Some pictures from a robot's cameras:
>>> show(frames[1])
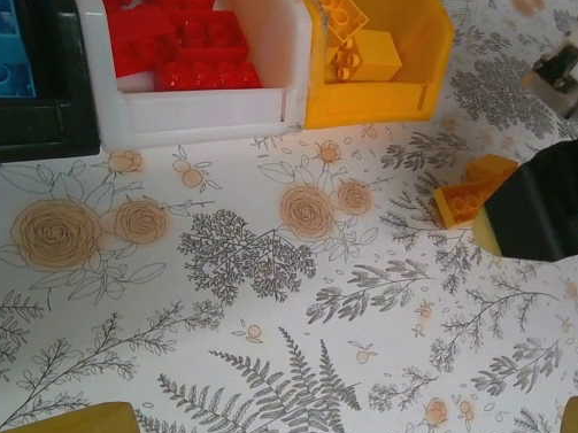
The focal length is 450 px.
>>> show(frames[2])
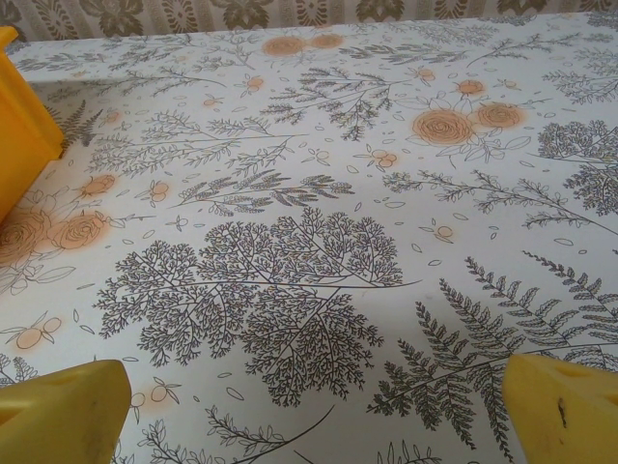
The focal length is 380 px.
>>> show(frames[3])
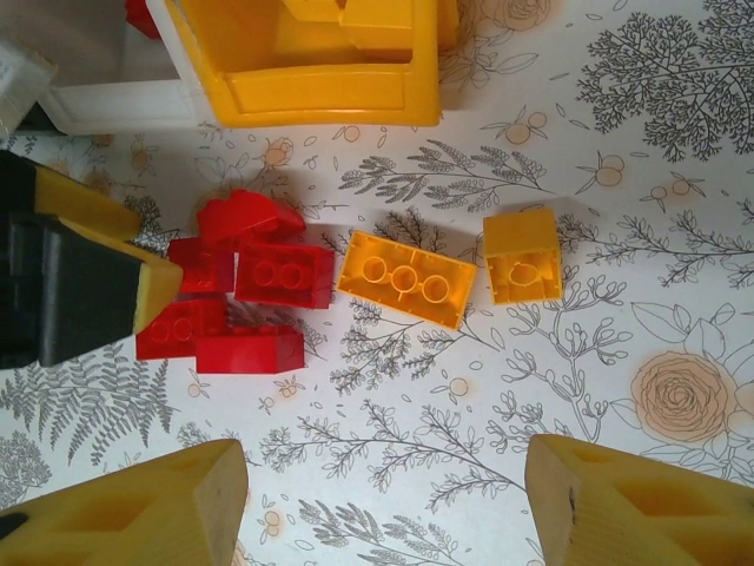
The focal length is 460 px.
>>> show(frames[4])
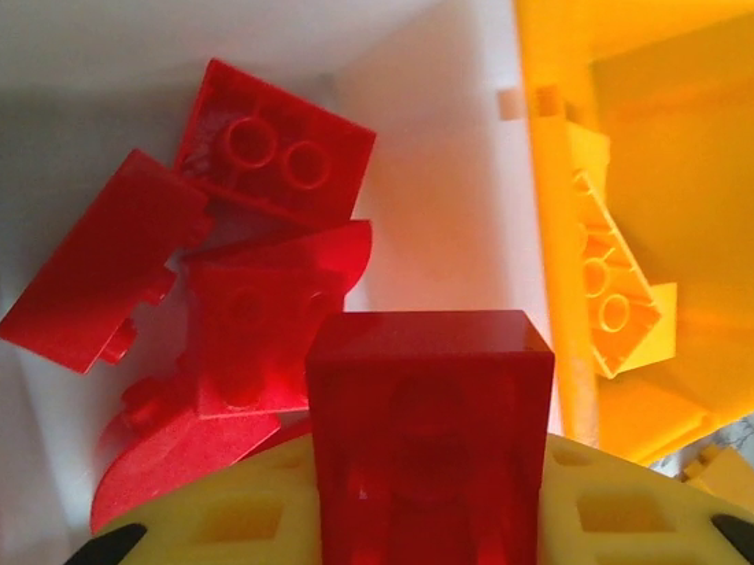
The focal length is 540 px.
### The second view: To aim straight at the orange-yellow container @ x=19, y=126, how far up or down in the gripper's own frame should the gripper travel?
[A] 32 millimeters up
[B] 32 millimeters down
A

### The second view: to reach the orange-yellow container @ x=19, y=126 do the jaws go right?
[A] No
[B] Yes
A

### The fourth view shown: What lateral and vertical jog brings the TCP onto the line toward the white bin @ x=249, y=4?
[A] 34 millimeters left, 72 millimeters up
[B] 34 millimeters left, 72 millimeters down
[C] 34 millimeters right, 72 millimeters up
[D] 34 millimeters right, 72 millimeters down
A

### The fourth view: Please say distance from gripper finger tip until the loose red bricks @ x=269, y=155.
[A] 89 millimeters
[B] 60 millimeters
A

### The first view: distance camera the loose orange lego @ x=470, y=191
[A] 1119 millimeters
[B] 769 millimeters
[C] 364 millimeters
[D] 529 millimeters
C

